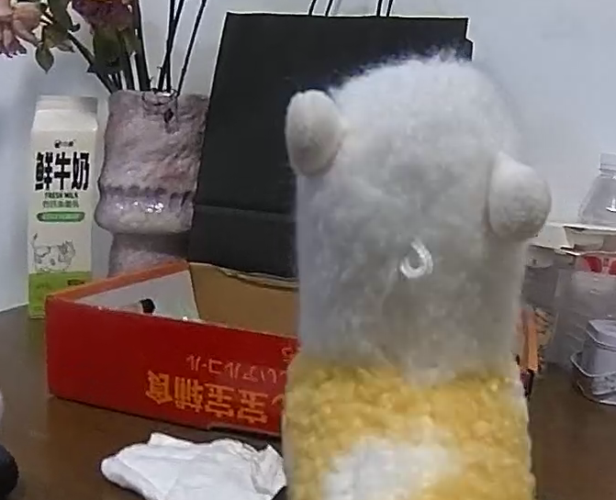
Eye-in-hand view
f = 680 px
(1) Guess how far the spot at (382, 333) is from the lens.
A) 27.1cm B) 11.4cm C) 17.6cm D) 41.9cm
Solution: B)
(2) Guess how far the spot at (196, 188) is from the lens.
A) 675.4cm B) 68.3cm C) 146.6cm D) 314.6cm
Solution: B)
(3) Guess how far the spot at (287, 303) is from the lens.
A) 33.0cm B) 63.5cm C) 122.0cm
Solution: B)
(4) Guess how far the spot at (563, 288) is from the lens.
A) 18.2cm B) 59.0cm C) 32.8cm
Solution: B)
